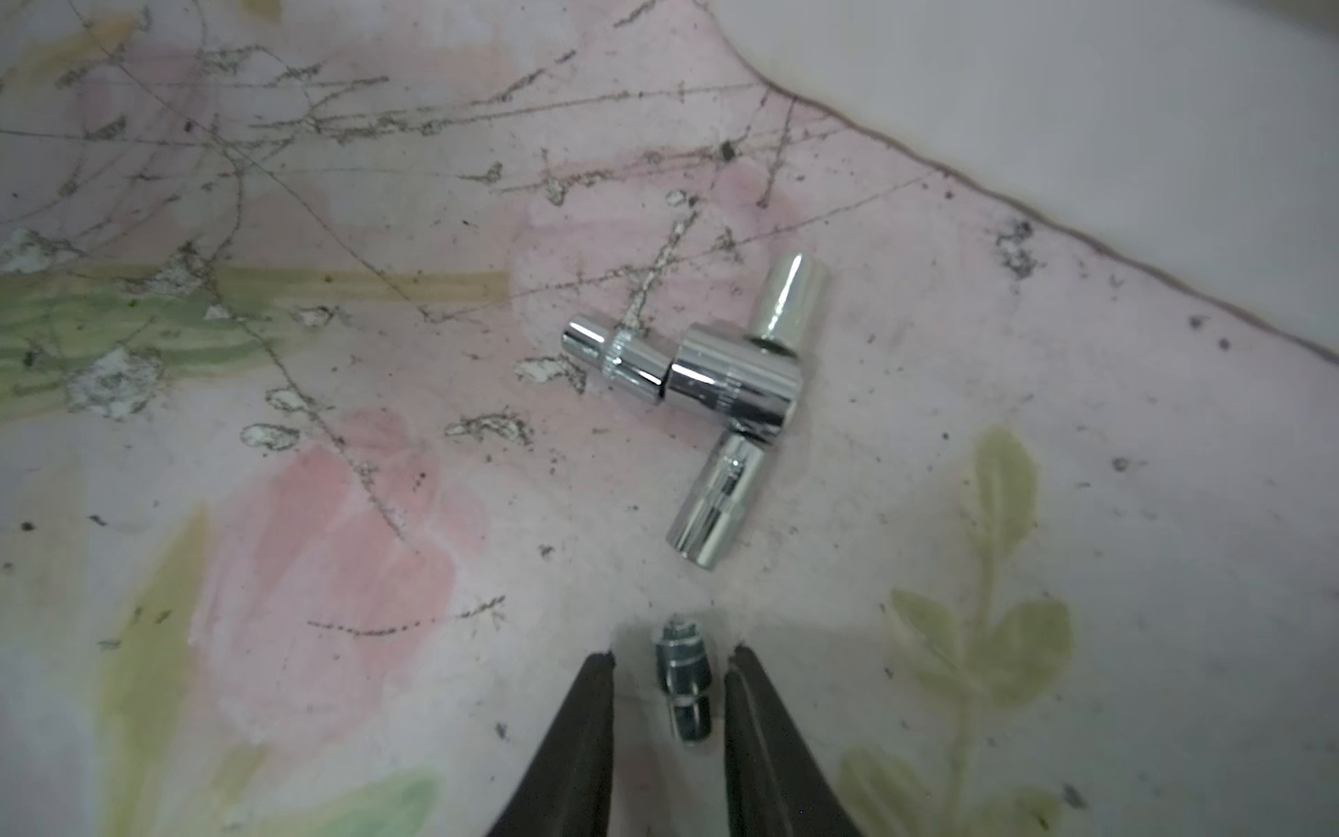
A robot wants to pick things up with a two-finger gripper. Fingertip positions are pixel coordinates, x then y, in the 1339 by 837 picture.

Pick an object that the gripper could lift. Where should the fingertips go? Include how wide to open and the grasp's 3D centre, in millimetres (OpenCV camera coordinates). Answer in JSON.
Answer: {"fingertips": [[531, 289], [837, 489]], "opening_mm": 82, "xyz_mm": [3, -6, 107]}

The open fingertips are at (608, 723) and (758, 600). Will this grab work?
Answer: No

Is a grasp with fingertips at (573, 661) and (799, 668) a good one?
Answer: Yes

